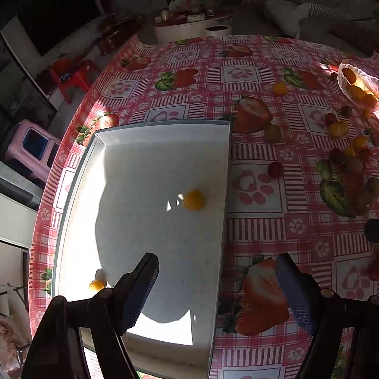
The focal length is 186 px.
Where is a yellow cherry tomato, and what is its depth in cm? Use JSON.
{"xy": [194, 199], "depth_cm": 19.6}
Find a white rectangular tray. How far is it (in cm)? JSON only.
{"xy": [130, 142], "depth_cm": 25.0}
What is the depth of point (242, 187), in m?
0.213
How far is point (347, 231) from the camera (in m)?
0.184
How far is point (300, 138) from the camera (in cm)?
23.1
